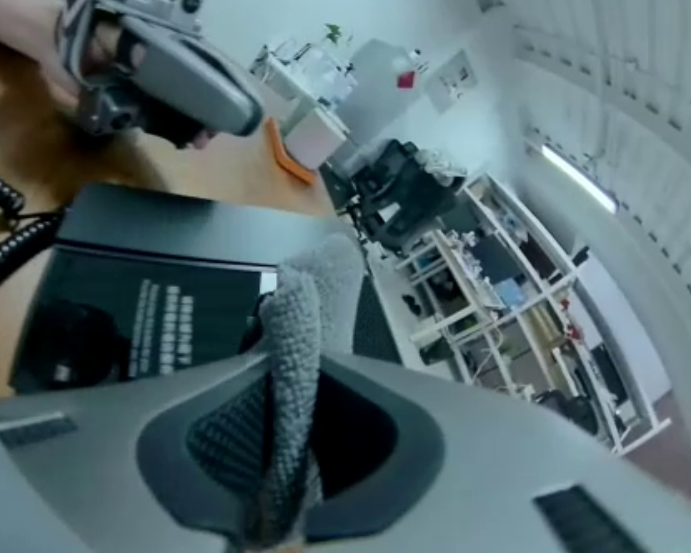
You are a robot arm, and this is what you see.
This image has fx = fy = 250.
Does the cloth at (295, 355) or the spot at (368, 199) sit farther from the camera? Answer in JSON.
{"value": "spot at (368, 199)"}

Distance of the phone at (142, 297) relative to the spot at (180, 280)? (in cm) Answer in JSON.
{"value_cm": 2.0}

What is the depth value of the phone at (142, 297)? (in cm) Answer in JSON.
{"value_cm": 9.5}

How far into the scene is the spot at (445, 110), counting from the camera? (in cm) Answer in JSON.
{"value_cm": 252.1}

